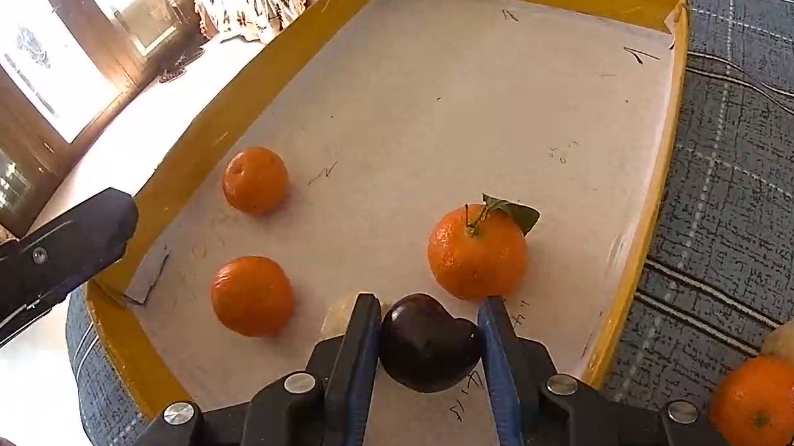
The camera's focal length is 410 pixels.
Query: Can you estimate how wide the dark plum seen at (x=430, y=349) actually is? Measure in millimetres. A rough figure will do. Answer in a sentence.
Result: The physical width of the dark plum seen at (x=430, y=349) comes out to 28 mm.
Query: For the yellow-rimmed white tray seen at (x=440, y=80) and the dark plum seen at (x=430, y=349), which is farther from the camera? Answer in a sentence.
Result: Comparing the dark plum seen at (x=430, y=349) and the yellow-rimmed white tray seen at (x=440, y=80), the more distant object is the yellow-rimmed white tray.
